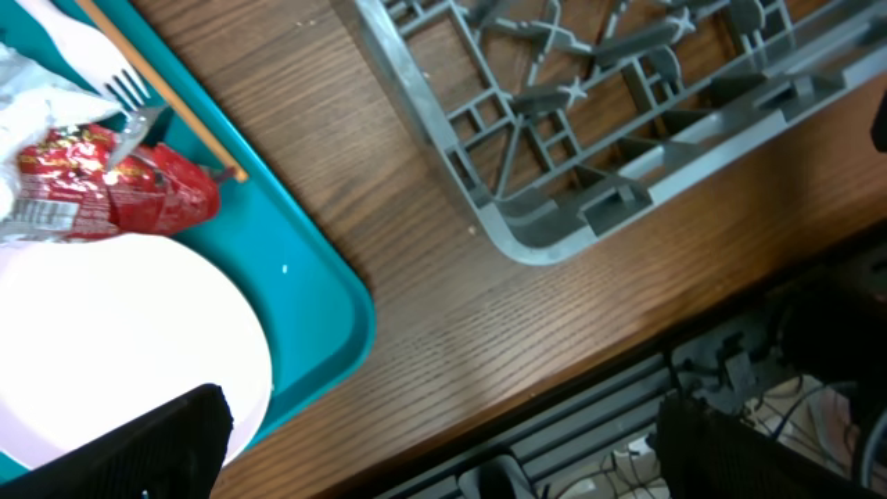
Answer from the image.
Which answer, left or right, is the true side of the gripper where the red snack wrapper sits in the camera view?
Left.

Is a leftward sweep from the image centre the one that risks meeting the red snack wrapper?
Yes.

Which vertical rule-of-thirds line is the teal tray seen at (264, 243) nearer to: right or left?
Left.

